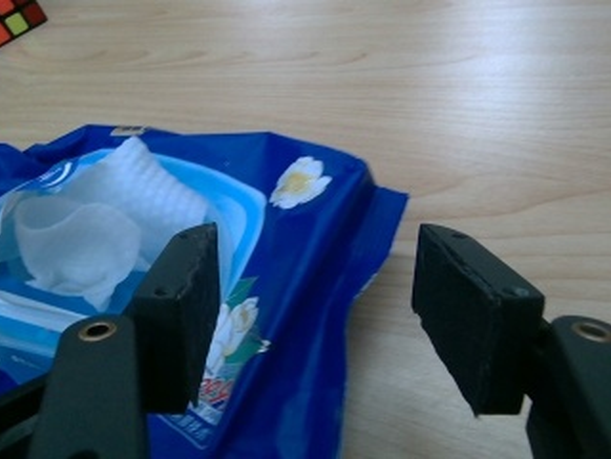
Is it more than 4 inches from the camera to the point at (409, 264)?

Yes

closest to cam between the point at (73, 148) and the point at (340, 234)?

point at (340, 234)

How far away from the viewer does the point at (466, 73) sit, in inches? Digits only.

9

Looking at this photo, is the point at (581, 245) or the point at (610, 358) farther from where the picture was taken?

point at (581, 245)

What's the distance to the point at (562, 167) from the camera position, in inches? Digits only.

8

